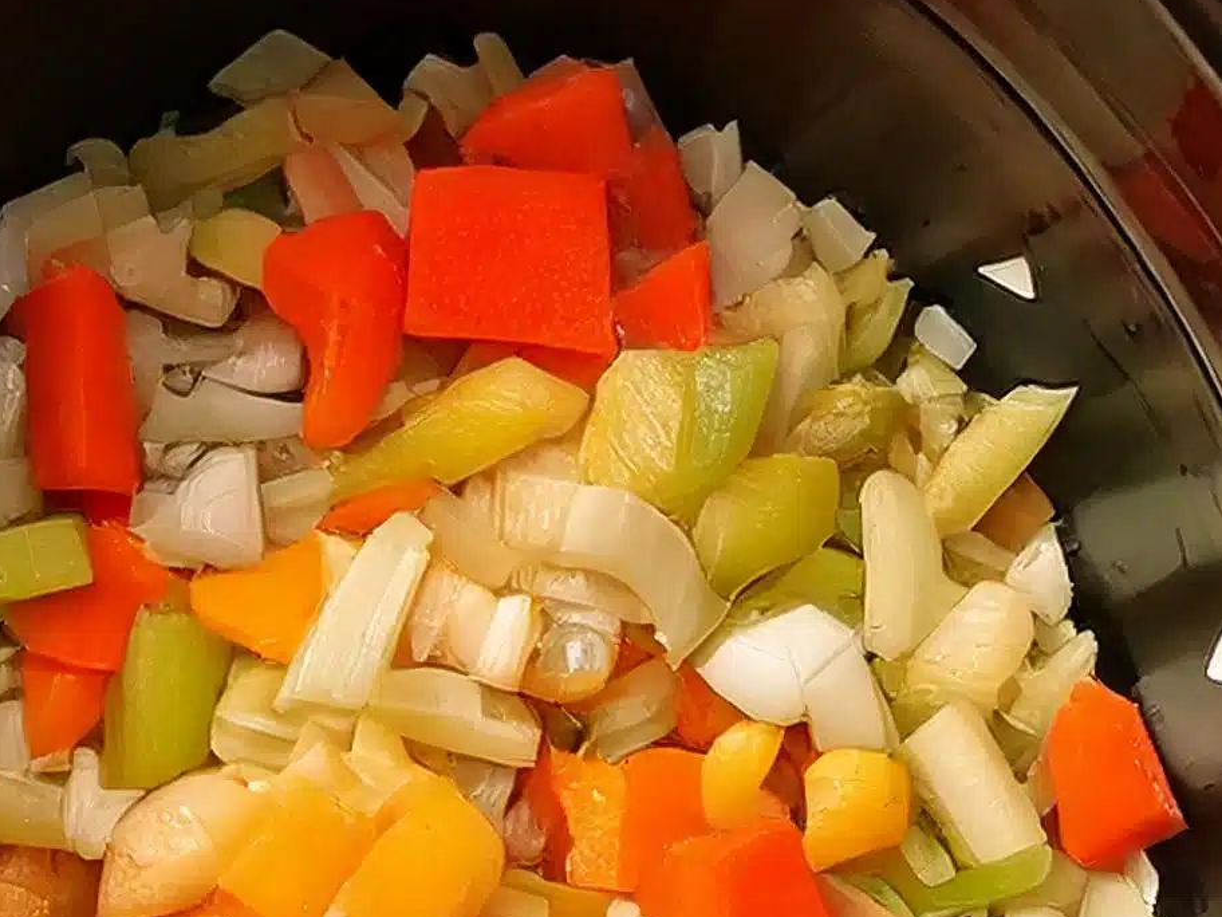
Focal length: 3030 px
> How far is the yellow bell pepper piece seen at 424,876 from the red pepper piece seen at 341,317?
approx. 7 centimeters
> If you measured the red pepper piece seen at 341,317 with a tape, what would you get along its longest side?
approx. 3 centimeters
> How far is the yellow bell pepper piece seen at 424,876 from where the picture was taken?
approx. 33 centimeters
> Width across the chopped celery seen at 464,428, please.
approx. 1 centimeter
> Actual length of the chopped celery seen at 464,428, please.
approx. 3 centimeters
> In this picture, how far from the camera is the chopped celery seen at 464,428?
approx. 34 centimeters
